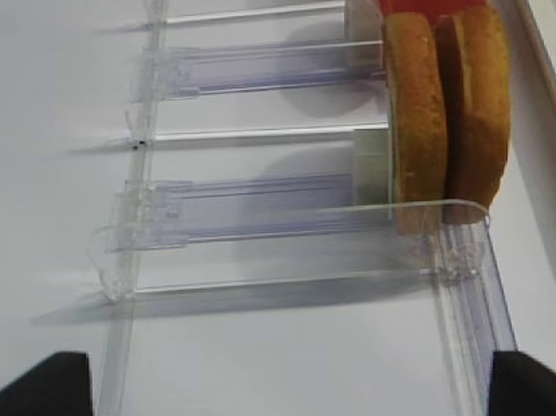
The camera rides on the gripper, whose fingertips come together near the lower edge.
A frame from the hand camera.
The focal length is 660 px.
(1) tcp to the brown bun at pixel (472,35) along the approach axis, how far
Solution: 17.3 centimetres
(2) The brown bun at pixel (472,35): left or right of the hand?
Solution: right
